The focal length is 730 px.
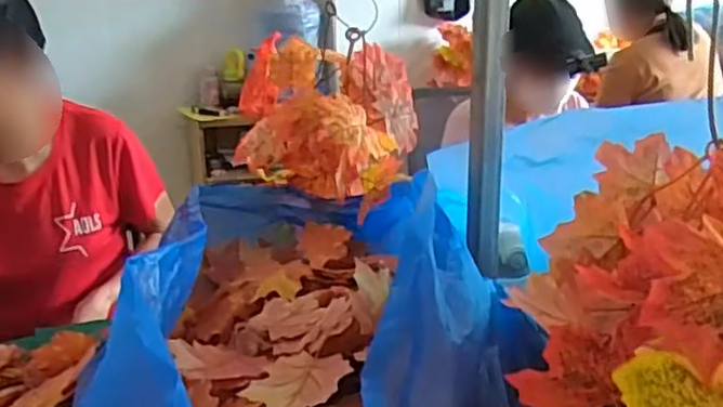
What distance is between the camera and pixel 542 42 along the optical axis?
156.2 cm

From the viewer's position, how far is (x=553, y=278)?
0.560 metres

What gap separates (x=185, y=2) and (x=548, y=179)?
7.238ft

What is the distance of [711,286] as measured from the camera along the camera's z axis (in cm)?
38.8

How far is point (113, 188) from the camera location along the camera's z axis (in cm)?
131.4

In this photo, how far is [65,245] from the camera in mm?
1272

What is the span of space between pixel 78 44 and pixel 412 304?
218.1 centimetres

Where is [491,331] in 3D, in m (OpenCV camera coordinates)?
(0.108, 0.106, 0.601)

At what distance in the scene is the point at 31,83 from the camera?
1144 millimetres

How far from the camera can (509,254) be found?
2.537ft

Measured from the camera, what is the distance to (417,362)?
508 millimetres

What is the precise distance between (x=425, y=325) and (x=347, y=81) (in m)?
0.449

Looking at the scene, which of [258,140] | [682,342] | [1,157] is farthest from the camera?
[1,157]

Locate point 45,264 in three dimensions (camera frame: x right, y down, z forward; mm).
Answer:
(-549, 106, 1269)

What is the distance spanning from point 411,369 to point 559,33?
121.9 cm

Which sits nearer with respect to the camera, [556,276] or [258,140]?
[556,276]

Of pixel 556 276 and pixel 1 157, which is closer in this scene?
pixel 556 276

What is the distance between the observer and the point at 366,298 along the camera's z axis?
65.8 cm

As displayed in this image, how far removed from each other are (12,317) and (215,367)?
2.553 ft

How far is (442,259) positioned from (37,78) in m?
0.811

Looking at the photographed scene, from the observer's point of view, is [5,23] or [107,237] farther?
[107,237]

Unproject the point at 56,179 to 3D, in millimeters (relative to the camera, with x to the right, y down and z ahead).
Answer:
(-526, -42, 1259)

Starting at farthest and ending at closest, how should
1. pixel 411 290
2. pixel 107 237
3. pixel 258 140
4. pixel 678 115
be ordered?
1. pixel 107 237
2. pixel 258 140
3. pixel 678 115
4. pixel 411 290
